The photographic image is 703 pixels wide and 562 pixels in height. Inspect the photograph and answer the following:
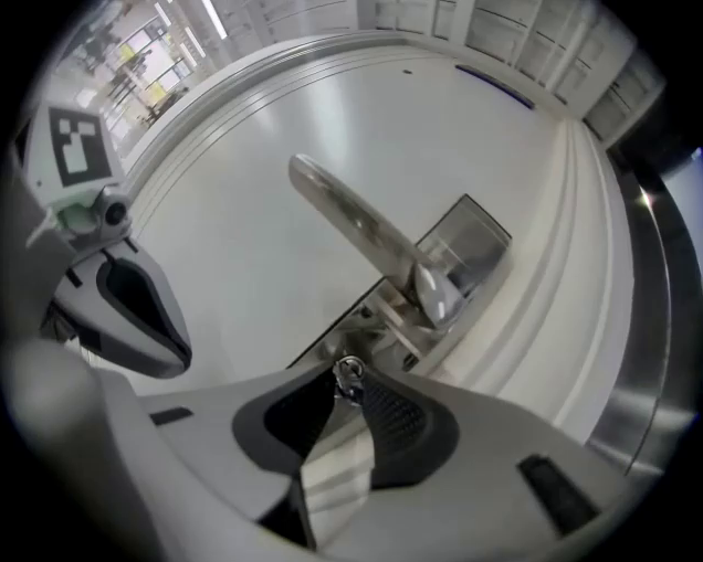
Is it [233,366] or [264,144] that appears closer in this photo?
[233,366]

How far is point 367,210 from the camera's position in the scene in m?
0.077

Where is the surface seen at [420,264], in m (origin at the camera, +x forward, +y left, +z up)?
(0.068, -0.030, 0.007)

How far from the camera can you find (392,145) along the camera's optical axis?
0.166 meters

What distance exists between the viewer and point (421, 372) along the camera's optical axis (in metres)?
0.113

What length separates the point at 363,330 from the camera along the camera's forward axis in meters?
0.122

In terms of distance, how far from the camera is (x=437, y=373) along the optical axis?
0.110 metres

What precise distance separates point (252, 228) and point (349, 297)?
13.2cm

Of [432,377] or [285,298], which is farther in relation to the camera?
[285,298]

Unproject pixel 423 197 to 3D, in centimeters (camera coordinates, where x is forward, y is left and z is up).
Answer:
(14.8, -7.3, 8.4)

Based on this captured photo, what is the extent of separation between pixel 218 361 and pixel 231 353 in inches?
0.93

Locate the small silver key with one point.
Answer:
[348, 371]

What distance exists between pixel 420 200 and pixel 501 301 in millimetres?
119

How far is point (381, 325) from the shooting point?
0.121 metres

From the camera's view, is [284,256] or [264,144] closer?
[284,256]

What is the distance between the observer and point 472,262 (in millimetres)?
124

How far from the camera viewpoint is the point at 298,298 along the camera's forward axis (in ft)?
0.472
